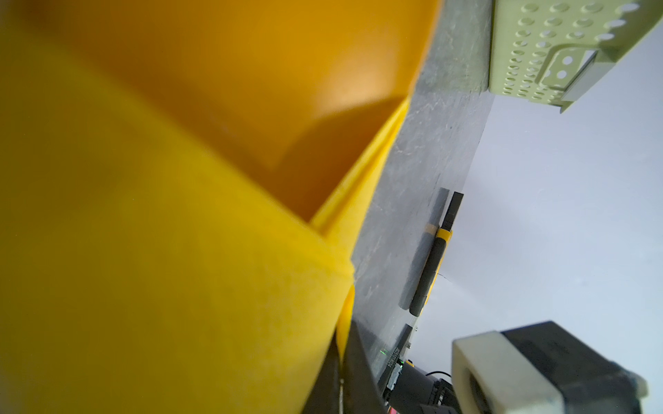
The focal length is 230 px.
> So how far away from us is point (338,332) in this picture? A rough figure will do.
8cm
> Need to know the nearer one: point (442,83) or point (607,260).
point (442,83)
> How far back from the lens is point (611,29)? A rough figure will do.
14cm
